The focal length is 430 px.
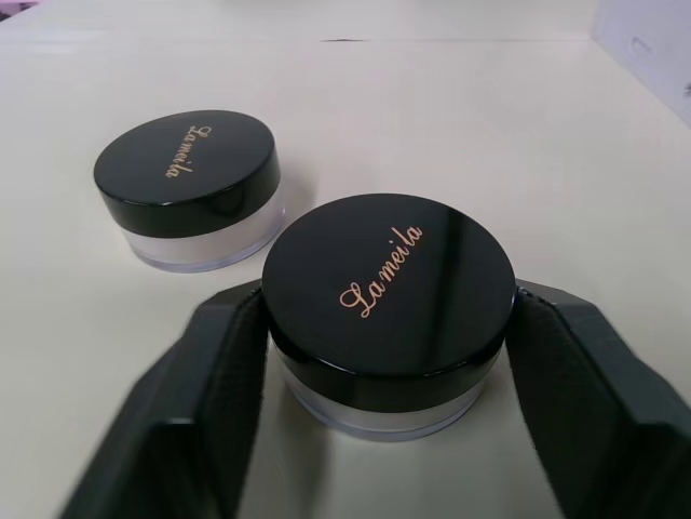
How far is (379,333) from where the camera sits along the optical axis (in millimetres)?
77

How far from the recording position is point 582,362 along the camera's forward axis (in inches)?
2.48

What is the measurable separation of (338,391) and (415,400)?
0.046 feet

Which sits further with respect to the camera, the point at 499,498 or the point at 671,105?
the point at 671,105

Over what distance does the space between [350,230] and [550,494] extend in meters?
0.066

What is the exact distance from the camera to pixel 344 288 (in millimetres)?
84

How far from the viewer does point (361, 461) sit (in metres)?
0.090

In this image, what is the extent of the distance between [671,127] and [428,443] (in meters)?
0.190

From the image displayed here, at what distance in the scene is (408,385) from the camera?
7.2 cm

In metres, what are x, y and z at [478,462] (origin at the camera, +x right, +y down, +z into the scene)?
(0.028, 0.042, 0.087)

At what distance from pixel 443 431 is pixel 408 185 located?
0.094 meters

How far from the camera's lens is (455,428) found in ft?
0.306

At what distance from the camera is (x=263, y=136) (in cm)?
13.2

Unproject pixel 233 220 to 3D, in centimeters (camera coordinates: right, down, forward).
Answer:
(-3.2, -1.1, 12.1)

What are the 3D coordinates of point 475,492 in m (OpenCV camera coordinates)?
(0.026, 0.046, 0.083)

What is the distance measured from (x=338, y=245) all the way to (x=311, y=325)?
0.070 ft

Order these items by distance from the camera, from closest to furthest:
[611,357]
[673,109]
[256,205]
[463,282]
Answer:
1. [611,357]
2. [463,282]
3. [256,205]
4. [673,109]

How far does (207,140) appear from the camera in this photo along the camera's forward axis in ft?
0.432

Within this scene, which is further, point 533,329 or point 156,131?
point 156,131

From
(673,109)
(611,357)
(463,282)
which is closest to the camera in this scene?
(611,357)

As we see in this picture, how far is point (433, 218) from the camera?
0.320 feet

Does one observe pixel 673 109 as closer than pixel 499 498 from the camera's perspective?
No
